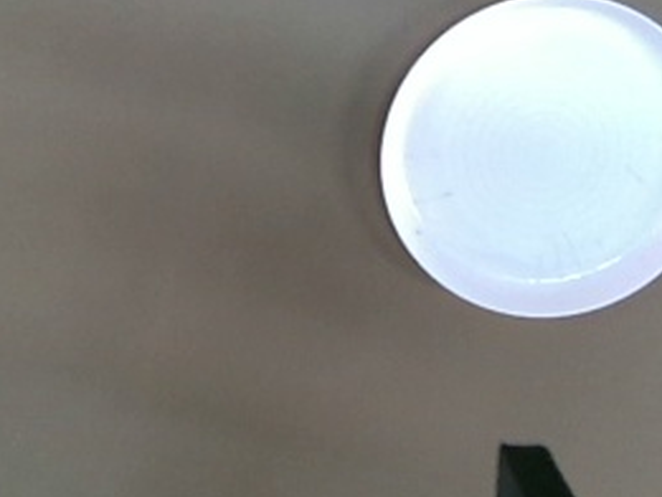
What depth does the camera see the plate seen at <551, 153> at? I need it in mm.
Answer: ~560 millimeters.
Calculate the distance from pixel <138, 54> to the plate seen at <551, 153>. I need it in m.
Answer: ~0.241 meters.
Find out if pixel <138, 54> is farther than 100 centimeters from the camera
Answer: No.
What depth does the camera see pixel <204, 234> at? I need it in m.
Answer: ~0.581 meters.
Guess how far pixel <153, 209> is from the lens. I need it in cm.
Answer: ~57.5 centimeters.
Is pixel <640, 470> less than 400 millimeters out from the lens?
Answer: No.
